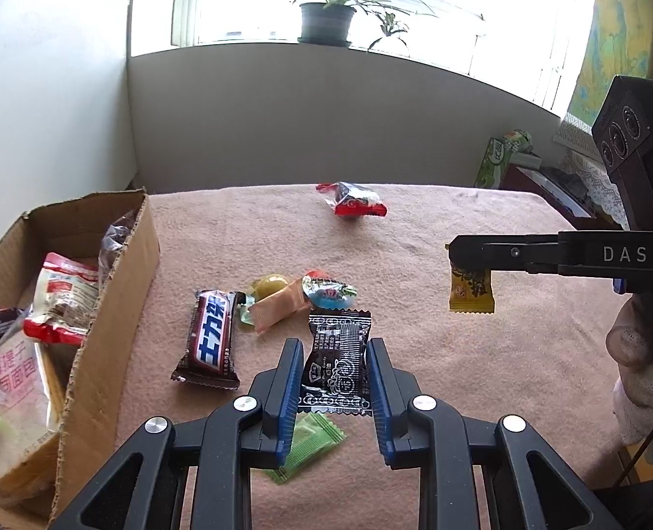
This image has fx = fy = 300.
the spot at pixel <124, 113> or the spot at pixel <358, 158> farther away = spot at pixel <358, 158>
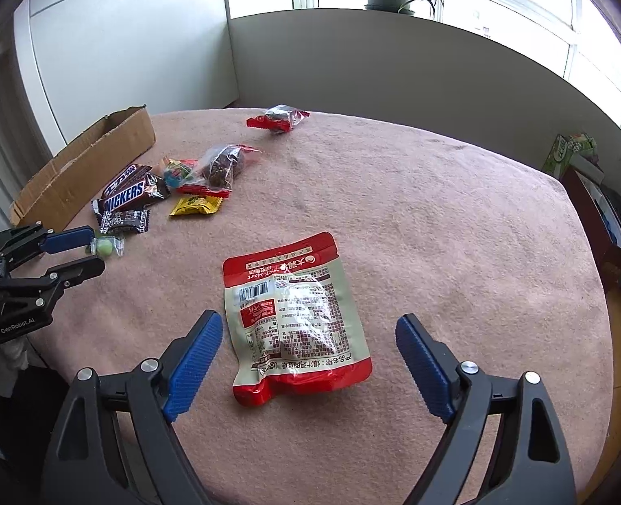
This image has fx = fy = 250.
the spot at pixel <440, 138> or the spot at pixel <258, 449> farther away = spot at pixel <440, 138>
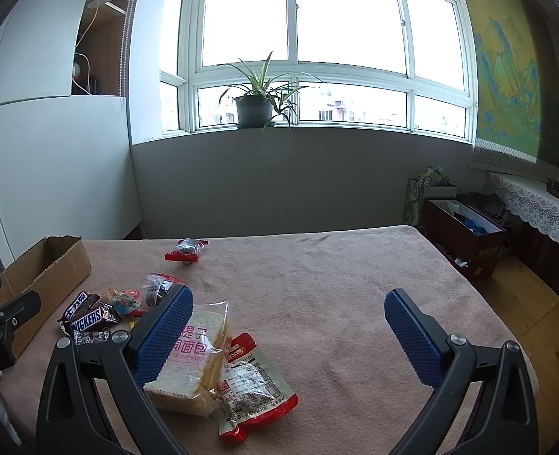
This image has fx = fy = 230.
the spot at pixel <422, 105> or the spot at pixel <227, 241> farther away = spot at pixel <422, 105>
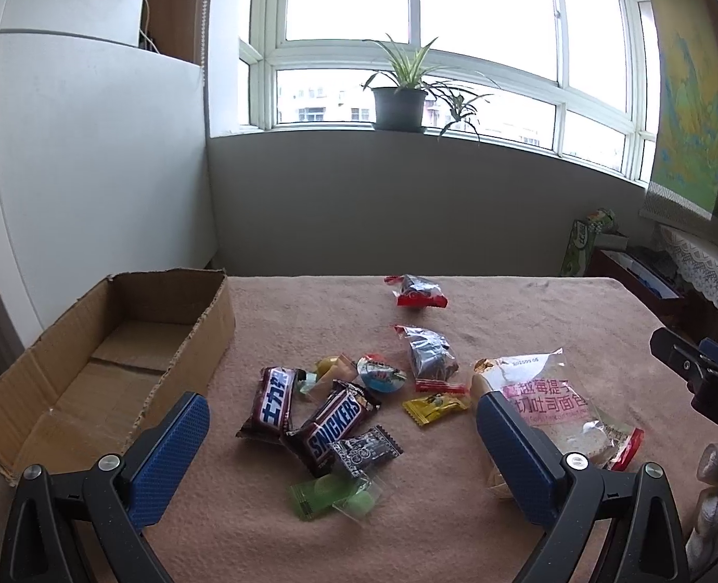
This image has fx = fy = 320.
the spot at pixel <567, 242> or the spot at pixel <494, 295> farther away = spot at pixel <567, 242>
